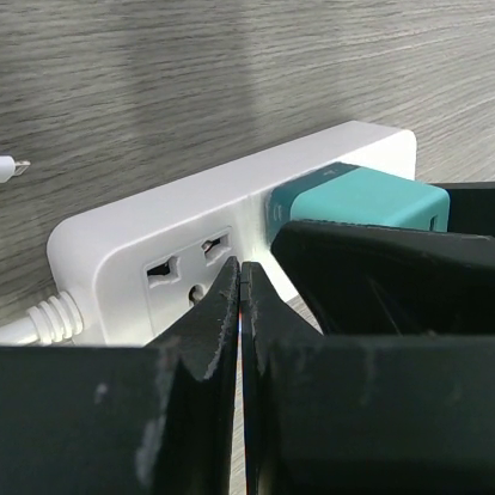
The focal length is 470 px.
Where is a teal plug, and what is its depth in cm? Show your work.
Position in the image: (342, 193)
Edge pixels: (268, 203), (447, 194)
Size in pixels = sqrt((447 - 268)**2 + (203 - 194)**2) = 179 px
Actual size ~ 5.6 cm
Depth = focal length * actual size / size in pixels = 470 * 5.6 / 179 = 14.7 cm
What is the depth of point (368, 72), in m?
0.227
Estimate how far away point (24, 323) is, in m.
0.129
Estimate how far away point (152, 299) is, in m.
0.134
